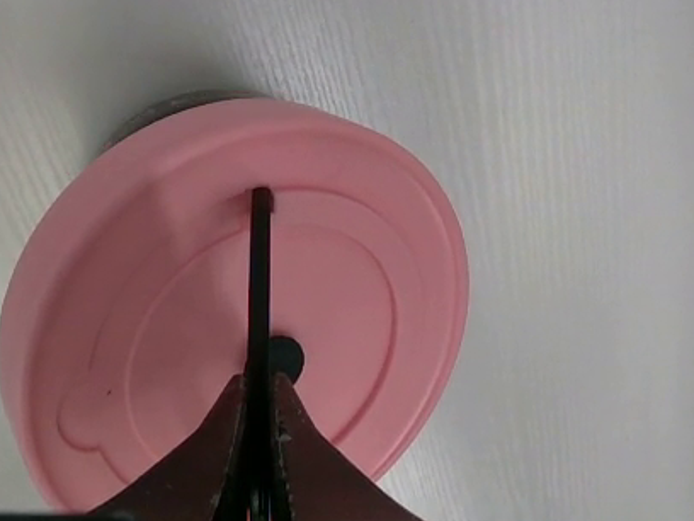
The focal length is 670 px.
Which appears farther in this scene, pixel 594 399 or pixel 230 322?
pixel 594 399

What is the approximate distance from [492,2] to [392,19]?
0.044m

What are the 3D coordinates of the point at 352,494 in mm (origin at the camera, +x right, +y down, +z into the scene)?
(1, 29, 82)

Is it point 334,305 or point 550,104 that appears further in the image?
point 550,104

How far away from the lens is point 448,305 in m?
0.183

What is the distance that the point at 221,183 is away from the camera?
140 millimetres

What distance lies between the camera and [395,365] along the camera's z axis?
0.184 metres

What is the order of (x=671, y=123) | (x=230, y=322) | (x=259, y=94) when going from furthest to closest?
(x=671, y=123) > (x=259, y=94) > (x=230, y=322)

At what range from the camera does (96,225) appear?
131mm

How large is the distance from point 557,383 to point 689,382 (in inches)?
3.50

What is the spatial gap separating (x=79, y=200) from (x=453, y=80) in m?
0.197

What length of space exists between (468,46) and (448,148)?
0.043 metres

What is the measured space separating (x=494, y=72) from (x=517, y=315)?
0.123 m

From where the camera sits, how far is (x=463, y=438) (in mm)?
367

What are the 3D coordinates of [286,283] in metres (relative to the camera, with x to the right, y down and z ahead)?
(-0.015, 0.006, 0.159)

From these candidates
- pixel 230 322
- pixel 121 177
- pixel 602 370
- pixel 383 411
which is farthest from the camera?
pixel 602 370

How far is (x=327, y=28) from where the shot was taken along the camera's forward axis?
10.57 inches

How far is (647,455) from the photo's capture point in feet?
1.362

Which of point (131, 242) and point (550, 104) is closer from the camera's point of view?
point (131, 242)

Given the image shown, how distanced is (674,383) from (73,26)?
0.365 m

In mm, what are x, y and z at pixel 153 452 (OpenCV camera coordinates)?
(-49, 49, 163)

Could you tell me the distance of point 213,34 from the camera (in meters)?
0.255

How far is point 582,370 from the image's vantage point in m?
0.375
